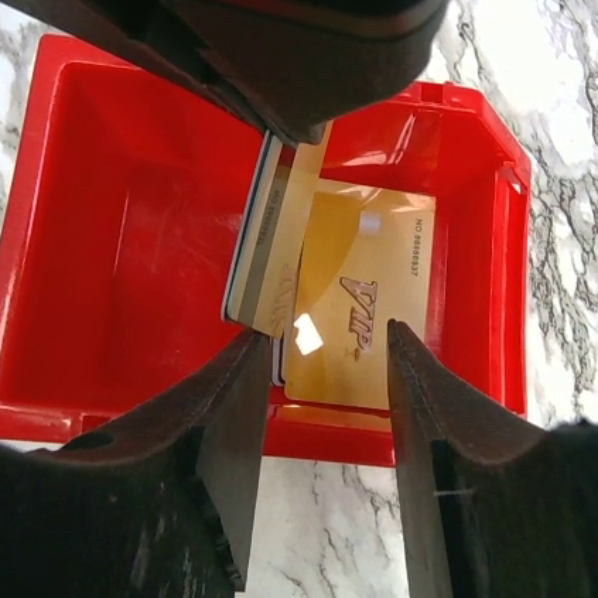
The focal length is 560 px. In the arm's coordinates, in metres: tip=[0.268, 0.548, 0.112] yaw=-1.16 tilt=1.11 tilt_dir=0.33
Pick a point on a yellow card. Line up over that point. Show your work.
Yellow card: at (369, 236)
Where the gripper would land: (311, 355)
Gap right in the image ≈ 0.025 m
Gap up in the image ≈ 0.049 m
Image right, in the arm's axes = (cos(yaw), sin(yaw)) = (cos(-1.16), sin(-1.16)) = (0.399, -0.917)
Image up, in the arm's axes = (-sin(yaw), cos(yaw)) = (0.917, 0.399)
Move = gap right × image right + gap up × image up = 0.025 × (0.399, -0.917) + 0.049 × (0.917, 0.399) = (0.055, -0.003) m
Goal = tip + move = (0.268, 0.548) + (0.055, -0.003) = (0.323, 0.545) m
Length of the move = √(0.055² + (-0.003)²) = 0.055 m
Lined up before moving (within 0.02 m)? 0.055 ≥ 0.02, so no
